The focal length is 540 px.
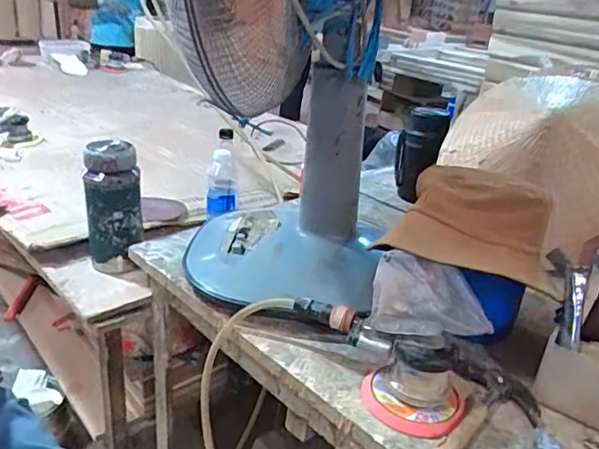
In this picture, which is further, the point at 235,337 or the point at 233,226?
the point at 233,226

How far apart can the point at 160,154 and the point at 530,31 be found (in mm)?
1137

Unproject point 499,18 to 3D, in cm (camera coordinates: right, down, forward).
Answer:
(58.3, -60.1, 156.6)

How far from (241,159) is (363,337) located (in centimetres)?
114.3

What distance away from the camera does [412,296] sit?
616mm

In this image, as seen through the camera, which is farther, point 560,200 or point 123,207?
point 123,207

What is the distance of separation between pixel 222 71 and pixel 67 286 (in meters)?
0.548

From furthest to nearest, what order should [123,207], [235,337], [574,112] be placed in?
[123,207]
[574,112]
[235,337]

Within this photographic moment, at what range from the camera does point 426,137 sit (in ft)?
3.796

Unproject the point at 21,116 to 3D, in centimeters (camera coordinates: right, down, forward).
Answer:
(-89.9, -35.0, 174.0)

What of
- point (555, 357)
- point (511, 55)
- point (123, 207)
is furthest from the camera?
point (511, 55)

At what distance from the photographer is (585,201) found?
854mm

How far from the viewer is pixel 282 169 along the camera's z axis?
135.2cm

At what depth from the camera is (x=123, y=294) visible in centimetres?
94.1

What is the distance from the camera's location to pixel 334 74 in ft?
2.392

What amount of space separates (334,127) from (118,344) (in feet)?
2.578

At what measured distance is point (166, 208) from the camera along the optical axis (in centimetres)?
125.5

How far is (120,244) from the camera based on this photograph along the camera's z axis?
3.189ft

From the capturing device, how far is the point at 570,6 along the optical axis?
1354 millimetres

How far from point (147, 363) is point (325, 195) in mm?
845

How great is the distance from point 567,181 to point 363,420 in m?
0.528

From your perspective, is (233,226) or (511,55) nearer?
(233,226)

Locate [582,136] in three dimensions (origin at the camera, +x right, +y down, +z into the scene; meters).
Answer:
(0.432, -0.135, 0.821)
